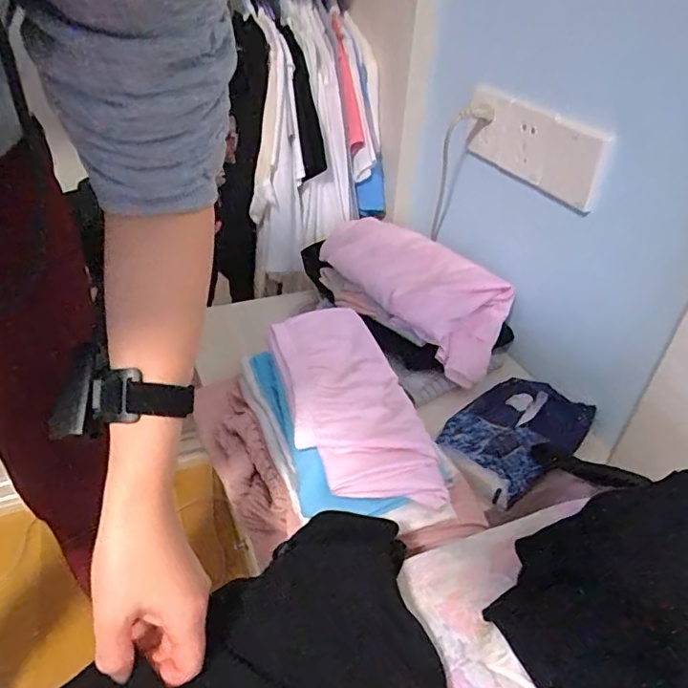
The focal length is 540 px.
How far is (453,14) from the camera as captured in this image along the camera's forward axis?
2.407 feet

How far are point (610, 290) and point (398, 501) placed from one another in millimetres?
345

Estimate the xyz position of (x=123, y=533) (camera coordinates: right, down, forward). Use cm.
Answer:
(-13.7, 11.8, 33.7)

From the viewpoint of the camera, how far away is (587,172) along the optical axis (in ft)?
1.921

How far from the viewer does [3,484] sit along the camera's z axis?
0.994 meters

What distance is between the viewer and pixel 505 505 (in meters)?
0.587

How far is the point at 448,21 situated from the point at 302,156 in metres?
0.298

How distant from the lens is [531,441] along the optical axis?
636 mm

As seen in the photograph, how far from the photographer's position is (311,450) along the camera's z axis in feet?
1.783

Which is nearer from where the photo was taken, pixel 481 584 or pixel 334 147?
pixel 481 584

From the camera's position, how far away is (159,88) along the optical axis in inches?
10.86

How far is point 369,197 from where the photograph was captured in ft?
3.289

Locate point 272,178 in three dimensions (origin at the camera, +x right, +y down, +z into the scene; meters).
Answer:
(-0.119, -0.276, 0.900)

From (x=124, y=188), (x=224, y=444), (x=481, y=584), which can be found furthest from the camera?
(x=224, y=444)

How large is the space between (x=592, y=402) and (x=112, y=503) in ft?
1.847

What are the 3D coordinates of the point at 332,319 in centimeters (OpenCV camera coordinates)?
(-1.5, -3.1, 68.1)

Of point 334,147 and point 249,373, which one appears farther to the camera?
point 334,147

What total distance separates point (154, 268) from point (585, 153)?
471 millimetres

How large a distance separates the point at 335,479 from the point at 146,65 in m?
0.375

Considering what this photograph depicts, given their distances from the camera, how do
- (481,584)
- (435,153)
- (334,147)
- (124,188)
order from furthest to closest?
(334,147) → (435,153) → (481,584) → (124,188)

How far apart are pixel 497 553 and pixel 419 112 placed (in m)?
0.649

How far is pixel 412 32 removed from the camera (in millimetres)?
801

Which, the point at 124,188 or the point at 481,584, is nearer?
the point at 124,188
